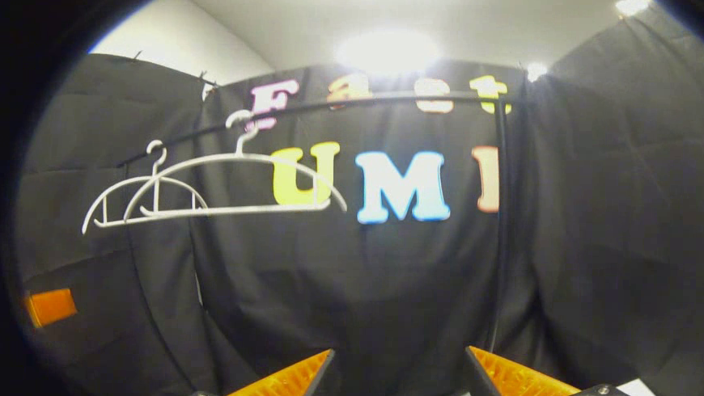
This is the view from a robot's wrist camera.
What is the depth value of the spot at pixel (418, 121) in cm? roughly 110.8 cm
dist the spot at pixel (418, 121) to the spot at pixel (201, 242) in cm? roughly 122.1 cm
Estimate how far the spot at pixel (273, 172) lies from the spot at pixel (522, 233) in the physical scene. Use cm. roughly 116.7 cm
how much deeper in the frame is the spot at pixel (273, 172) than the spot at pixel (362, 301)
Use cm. roughly 22.2 cm
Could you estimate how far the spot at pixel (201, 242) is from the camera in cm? roughly 114.2 cm
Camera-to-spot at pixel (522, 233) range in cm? roughly 93.4 cm
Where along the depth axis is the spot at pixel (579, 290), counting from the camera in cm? roughly 55.6 cm
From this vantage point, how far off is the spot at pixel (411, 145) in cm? roughly 108.2 cm
